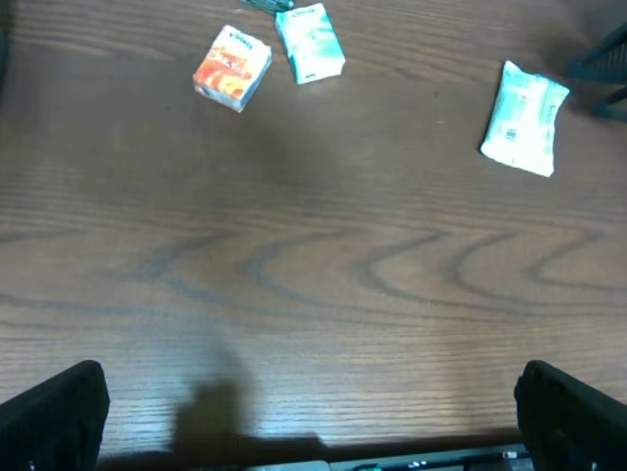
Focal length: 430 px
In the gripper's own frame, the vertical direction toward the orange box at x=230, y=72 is up.
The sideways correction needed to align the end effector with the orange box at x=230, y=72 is 7.5 cm to the left.
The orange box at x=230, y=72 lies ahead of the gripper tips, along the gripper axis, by 37.1 cm.
